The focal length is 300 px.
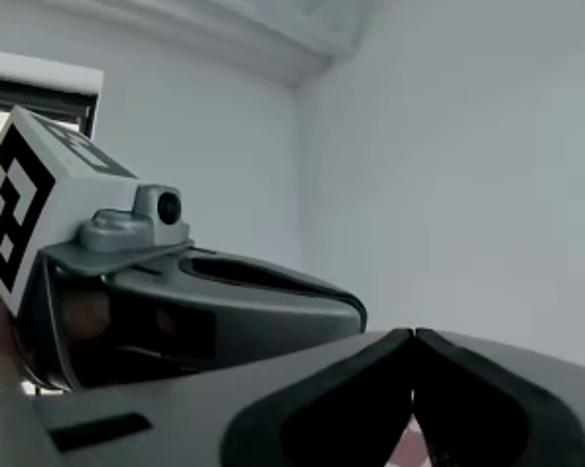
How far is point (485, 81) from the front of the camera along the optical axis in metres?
0.823

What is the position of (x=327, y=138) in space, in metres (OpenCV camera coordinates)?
(0.172, -0.504, 1.566)

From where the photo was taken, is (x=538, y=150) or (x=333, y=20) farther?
(x=333, y=20)

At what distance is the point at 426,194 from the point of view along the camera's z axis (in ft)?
3.561

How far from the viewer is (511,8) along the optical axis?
0.688 metres

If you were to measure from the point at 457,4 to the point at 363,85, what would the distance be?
0.597 metres

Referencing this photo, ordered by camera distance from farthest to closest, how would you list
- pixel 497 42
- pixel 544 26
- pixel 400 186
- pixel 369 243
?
pixel 369 243, pixel 400 186, pixel 497 42, pixel 544 26

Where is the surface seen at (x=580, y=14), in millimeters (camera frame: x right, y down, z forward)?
(879, -719, 489)

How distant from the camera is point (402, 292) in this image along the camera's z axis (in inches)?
48.21

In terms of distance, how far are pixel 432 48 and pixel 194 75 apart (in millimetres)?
1194

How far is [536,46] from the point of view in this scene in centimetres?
64.1

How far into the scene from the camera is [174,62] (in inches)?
55.93

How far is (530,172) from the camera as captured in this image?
0.733 metres

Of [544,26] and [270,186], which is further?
[270,186]

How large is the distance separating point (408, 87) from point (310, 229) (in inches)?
36.99

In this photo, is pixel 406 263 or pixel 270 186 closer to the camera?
pixel 406 263

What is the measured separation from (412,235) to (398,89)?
2.154 ft

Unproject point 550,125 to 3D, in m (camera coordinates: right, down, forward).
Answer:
(0.795, -0.333, 0.654)

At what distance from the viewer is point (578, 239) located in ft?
2.063

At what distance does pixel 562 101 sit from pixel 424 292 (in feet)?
2.954

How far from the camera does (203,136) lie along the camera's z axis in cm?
152.4

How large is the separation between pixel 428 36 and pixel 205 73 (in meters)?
1.150

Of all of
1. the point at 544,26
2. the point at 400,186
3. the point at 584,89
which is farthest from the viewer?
the point at 400,186
